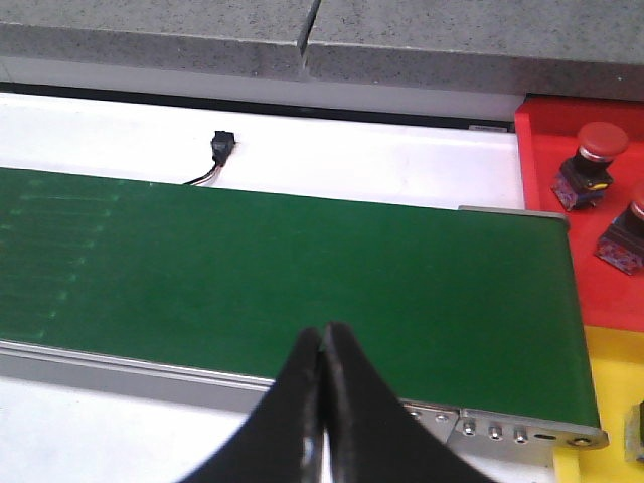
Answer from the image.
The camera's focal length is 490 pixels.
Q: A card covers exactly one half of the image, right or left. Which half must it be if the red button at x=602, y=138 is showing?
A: left
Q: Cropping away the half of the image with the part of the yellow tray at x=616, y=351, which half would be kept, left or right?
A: left
